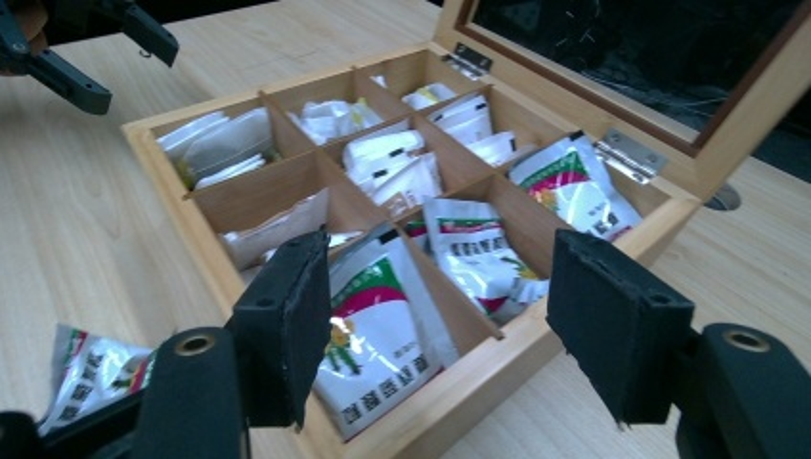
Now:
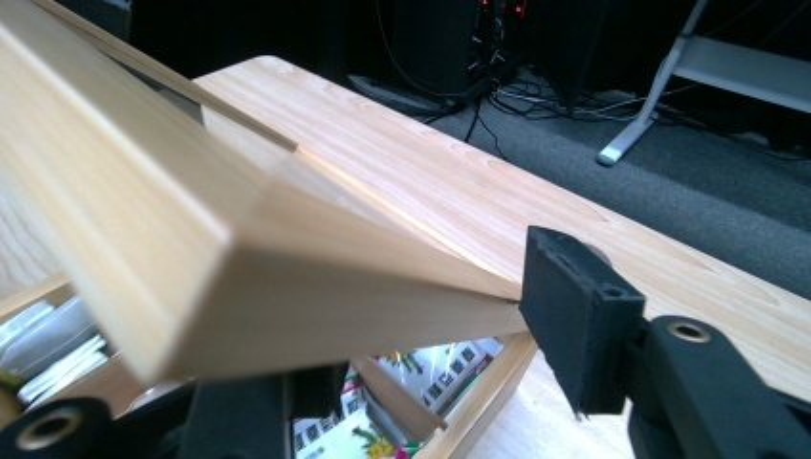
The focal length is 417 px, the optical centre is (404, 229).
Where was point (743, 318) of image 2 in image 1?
out of view
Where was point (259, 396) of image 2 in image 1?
on the gripper
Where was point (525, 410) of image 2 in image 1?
hidden
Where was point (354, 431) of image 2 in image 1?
[503, 259]
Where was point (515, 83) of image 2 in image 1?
[602, 68]
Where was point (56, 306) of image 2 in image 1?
[231, 118]
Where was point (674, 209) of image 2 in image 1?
hidden
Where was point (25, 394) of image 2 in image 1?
[204, 185]
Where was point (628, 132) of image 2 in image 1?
hidden
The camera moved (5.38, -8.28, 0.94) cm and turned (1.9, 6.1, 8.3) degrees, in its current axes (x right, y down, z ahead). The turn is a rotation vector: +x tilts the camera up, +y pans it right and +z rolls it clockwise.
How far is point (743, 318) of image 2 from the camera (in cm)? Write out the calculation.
Same point in image 1: out of view, so can't triangulate
Depth by eye ≈ 32.7 cm
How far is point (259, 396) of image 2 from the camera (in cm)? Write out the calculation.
Same point in image 1: it moves with the camera, so can't triangulate
Depth by eye ≈ 5.8 cm
